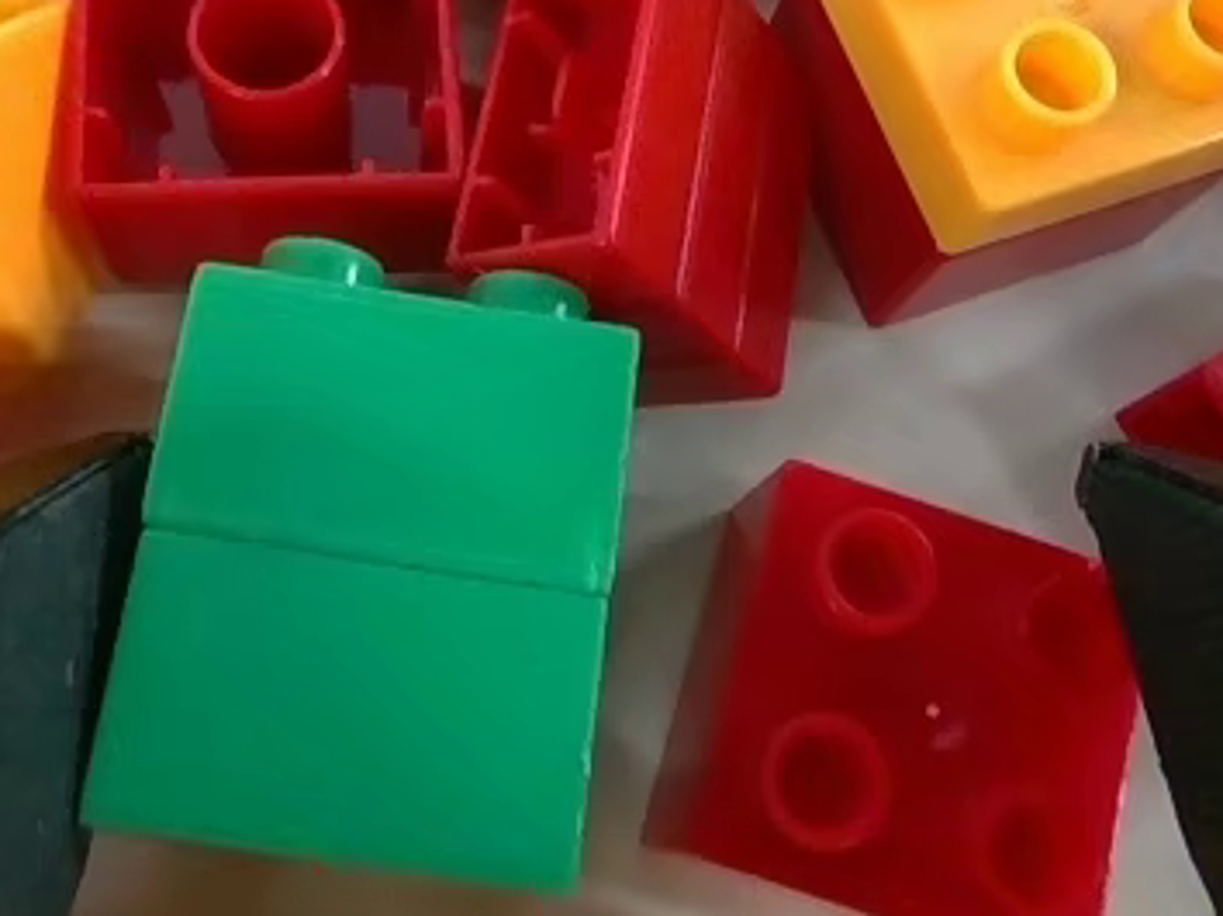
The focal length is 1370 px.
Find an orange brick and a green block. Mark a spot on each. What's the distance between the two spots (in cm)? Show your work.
Orange brick: pixel (1055, 29), depth: about 9.9 cm
Green block: pixel (323, 706), depth: about 8.5 cm
Gap across the image: about 6.9 cm
Depth gap = 9.9 - 8.5 = 1.4 cm
Total distance = sqrt(gap across the image^2 + depth gap^2) = sqrt(6.9^2 + 1.4^2) = 7.0 cm
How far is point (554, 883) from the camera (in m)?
0.08
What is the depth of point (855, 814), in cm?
9.3
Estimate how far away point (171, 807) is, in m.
0.08
